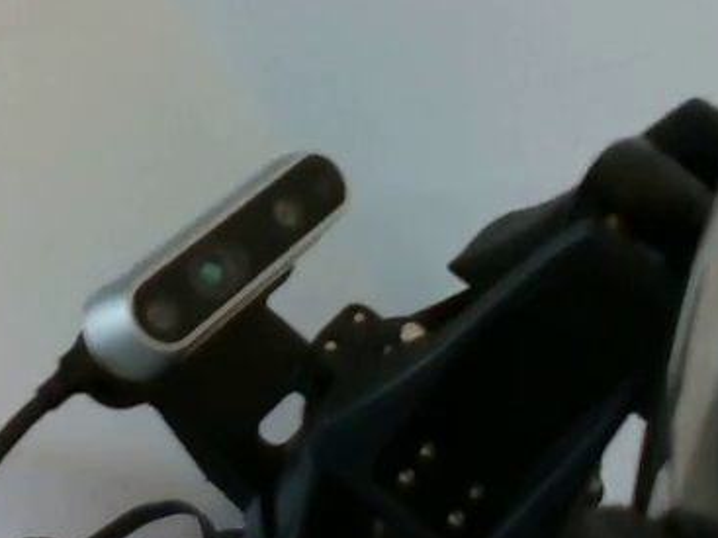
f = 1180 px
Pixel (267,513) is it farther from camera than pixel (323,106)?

nope

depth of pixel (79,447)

831 mm

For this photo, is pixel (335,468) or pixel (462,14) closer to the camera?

pixel (335,468)

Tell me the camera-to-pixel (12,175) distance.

894 mm

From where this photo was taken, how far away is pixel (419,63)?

887 mm

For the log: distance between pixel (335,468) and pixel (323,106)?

737 mm

